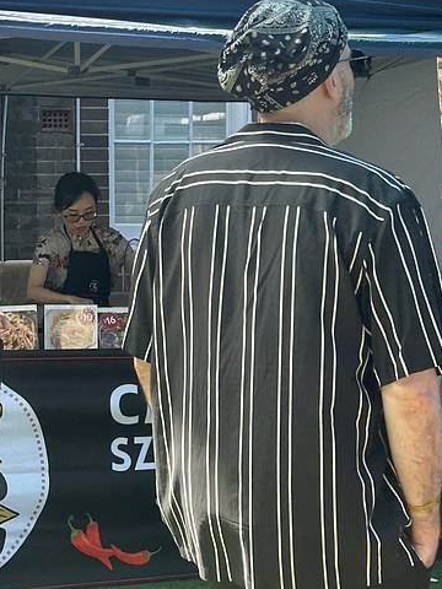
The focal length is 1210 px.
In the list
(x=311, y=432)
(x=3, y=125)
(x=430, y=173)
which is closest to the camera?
(x=311, y=432)

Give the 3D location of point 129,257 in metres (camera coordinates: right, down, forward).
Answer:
(-0.54, -0.22, 7.09)

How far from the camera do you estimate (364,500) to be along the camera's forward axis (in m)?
2.19

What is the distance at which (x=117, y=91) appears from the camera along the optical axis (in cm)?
783

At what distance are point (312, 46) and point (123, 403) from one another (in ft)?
10.2

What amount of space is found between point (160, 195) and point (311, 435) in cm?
59

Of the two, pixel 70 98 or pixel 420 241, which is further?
pixel 70 98

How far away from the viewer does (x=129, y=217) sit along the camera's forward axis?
341 inches

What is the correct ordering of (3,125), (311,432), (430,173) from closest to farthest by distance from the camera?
(311,432) → (430,173) → (3,125)

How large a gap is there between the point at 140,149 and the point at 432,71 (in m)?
2.69

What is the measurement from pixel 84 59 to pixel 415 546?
520 centimetres

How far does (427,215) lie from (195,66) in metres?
1.62

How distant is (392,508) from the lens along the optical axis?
224cm

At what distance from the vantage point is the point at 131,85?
778 cm

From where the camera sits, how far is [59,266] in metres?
6.88

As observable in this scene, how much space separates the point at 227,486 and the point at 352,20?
322 centimetres

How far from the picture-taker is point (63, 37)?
14.7 feet

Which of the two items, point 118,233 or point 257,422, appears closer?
point 257,422

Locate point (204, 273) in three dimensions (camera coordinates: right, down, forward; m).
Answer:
(-0.03, -0.04, 2.28)

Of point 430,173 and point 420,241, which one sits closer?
point 420,241

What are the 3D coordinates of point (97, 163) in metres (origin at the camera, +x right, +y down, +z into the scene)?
(-0.86, -0.91, 8.43)

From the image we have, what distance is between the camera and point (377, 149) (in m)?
6.98

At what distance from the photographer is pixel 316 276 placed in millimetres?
2156
